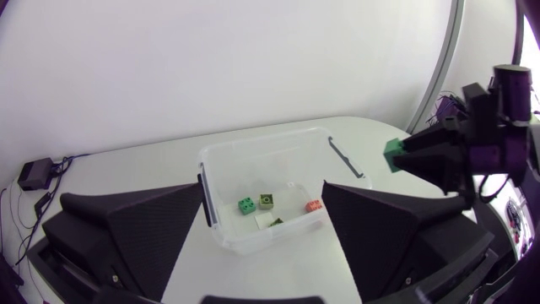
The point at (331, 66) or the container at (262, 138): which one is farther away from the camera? The point at (331, 66).
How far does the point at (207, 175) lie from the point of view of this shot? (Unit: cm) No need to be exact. ~31 centimeters.
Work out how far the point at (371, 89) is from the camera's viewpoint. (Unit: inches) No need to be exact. ~32 inches.
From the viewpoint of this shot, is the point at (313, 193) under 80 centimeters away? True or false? True.
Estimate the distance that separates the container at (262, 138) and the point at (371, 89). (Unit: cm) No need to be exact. ~73 centimeters.
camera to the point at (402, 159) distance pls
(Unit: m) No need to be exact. ~0.17 meters.
